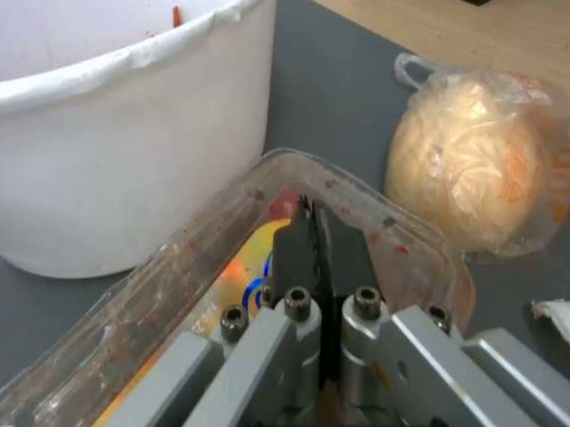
Compute the depth of the ball at (478, 169) in camera coordinates. Use a full sentence.
The ball at (478, 169) lies at roughly 0.147 meters from the camera.

Which is the more distant of the surface at (43, 125) and the surface at (454, 398)? Use a full sentence.
Of the surface at (43, 125) and the surface at (454, 398), the more remote from the camera is the surface at (43, 125).

Can you tell me whether the surface at (57, 221) or the surface at (381, 45) is closer to the camera? Use a full sentence.
Out of the surface at (57, 221) and the surface at (381, 45), closest to the camera is the surface at (57, 221).

I want to know how far the surface at (43, 125) is from the ball at (478, 169). Use a full sentence.
Going straight from the surface at (43, 125) to the ball at (478, 169) covers 0.178 meters.

camera to the surface at (457, 216) distance pls
Use a full sentence.
Looking through the camera, the surface at (457, 216) is about 0.151 meters away.

Looking at this photo, what's the depth of the surface at (11, 211)? Use a full sentence.
From the look of it, the surface at (11, 211) is 0.129 meters from the camera.

